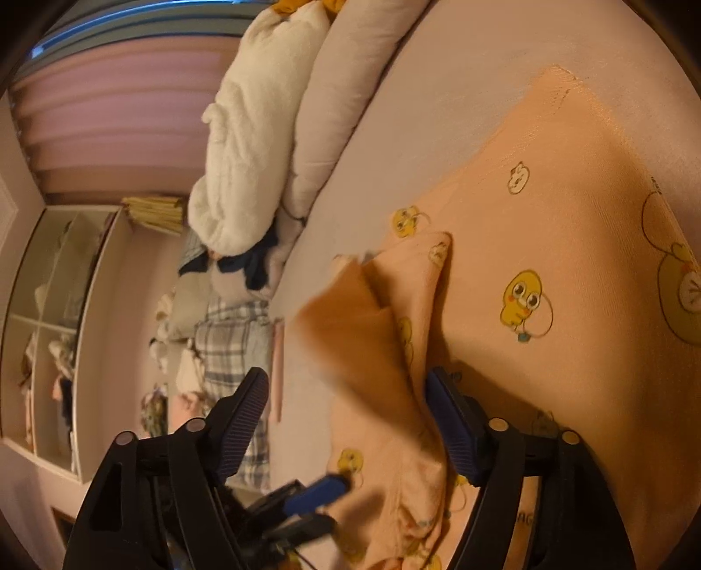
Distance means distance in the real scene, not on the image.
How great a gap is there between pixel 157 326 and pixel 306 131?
1.49m

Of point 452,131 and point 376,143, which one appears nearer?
point 452,131

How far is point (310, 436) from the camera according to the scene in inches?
14.32

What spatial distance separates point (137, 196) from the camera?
1.21m

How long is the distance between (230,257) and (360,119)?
527 millimetres

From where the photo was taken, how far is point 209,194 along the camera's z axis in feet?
1.47

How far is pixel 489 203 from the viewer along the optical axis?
110 mm

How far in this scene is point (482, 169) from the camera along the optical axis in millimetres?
114

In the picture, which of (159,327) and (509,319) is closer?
(509,319)

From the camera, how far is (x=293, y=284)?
22.96 inches

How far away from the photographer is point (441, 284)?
0.447 ft

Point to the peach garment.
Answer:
[359, 333]

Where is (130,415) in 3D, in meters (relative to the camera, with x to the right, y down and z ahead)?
(-1.240, 0.651, 1.053)

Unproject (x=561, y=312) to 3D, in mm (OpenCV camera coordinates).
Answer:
(75, 4, 74)

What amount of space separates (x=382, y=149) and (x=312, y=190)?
24.3 centimetres

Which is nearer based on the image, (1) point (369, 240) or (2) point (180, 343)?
(1) point (369, 240)

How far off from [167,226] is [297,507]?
1.82m

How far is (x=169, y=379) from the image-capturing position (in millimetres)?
1109
